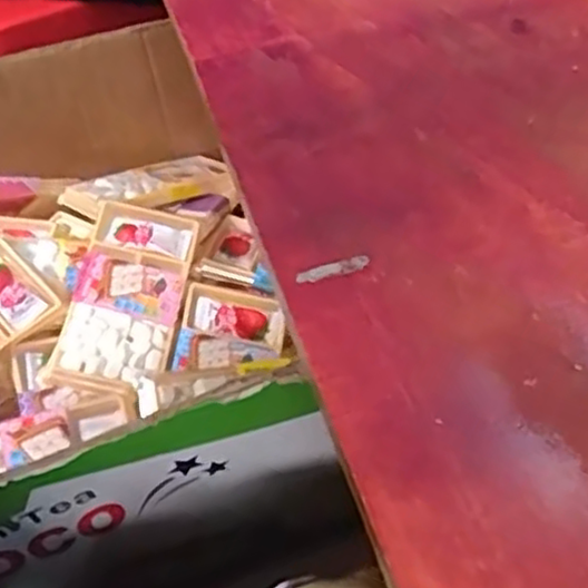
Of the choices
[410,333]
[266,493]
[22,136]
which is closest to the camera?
[410,333]

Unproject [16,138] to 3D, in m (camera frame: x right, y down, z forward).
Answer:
(-0.223, -0.126, 0.635)

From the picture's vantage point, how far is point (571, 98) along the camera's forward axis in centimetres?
30.7

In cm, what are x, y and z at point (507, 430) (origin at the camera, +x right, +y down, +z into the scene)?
(5.8, 3.7, 21.1)

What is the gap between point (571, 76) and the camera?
31.9 centimetres

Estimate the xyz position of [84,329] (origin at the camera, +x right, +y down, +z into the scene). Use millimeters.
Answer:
(-136, 22, 515)

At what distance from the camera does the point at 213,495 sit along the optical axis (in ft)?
1.51

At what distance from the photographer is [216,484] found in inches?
17.95

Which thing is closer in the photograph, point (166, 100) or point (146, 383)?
point (146, 383)

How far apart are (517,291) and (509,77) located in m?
0.12

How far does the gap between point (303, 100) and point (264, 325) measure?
0.813ft

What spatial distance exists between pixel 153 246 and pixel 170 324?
2.29 inches

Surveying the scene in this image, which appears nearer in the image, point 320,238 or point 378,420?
point 378,420

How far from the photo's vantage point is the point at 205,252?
60.0cm

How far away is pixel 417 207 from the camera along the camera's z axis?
273 millimetres

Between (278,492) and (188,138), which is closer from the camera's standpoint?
(278,492)

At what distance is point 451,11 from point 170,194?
1.044 ft

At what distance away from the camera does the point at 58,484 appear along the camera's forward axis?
0.39 metres

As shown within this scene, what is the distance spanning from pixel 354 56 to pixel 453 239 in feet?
0.41

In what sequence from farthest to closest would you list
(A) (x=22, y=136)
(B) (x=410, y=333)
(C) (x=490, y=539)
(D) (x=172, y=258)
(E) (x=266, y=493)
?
(A) (x=22, y=136) → (D) (x=172, y=258) → (E) (x=266, y=493) → (B) (x=410, y=333) → (C) (x=490, y=539)

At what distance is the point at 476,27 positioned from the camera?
354 mm

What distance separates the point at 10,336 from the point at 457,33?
1.095 ft

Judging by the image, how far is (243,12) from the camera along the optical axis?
383 millimetres
